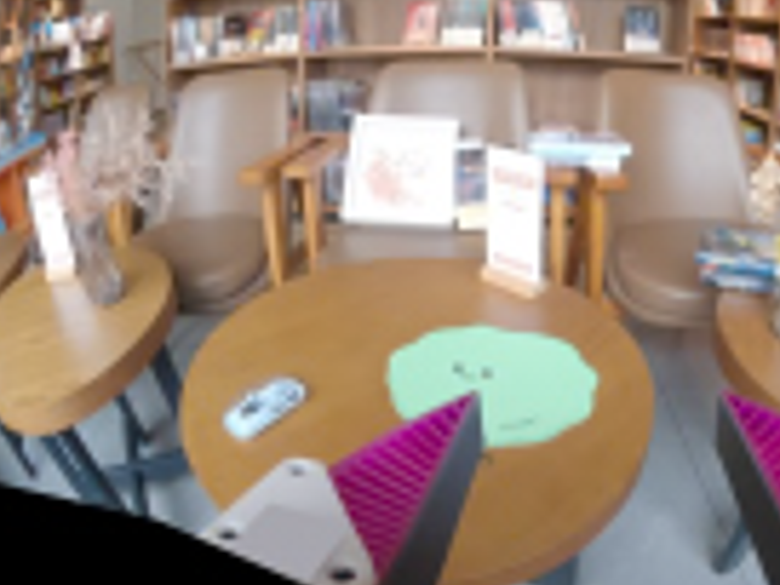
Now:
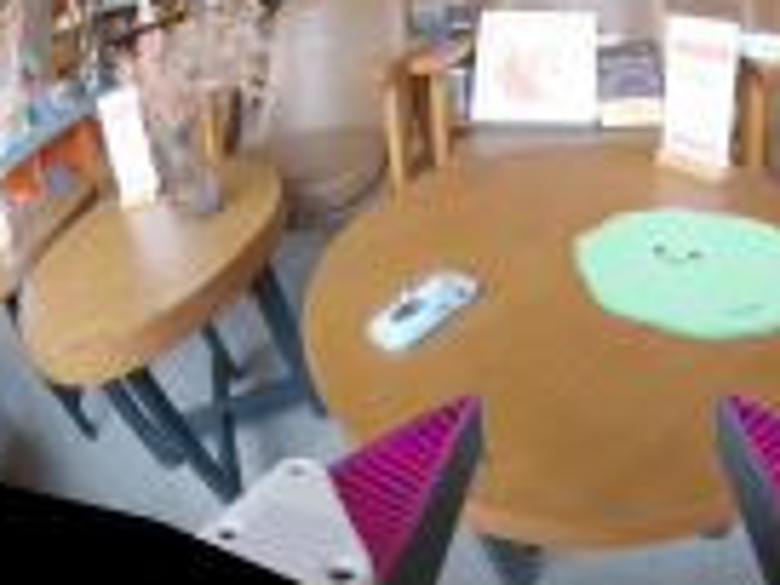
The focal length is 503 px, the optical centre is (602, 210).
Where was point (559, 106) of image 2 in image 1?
[420, 208]
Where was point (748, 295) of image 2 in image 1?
[525, 410]
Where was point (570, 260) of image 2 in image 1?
[383, 373]
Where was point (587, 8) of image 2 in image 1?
[451, 113]
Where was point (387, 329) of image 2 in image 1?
[237, 422]
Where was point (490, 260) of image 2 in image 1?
[321, 369]
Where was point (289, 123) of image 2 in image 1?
[187, 207]
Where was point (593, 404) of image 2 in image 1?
hidden
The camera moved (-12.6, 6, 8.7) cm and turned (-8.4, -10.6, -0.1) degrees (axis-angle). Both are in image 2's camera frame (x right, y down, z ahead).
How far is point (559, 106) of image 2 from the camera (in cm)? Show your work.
In image 1: (420, 208)
Lens distortion: too large to triangulate
Depth ≈ 118.8 cm
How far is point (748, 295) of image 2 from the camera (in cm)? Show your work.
In image 1: (525, 410)
Lens distortion: too large to triangulate
Depth ≈ 46.4 cm
